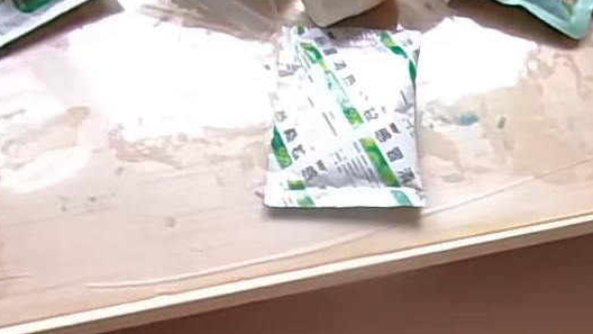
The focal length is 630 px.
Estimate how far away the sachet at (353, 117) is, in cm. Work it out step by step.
Endpoints: (343, 27), (343, 208)
Real span ~ 8.5 cm
Apparent span = 208 - 27 = 181 px
Distance = focal length * real span / apparent span = 630 * 8.5 / 181 = 29.6 cm
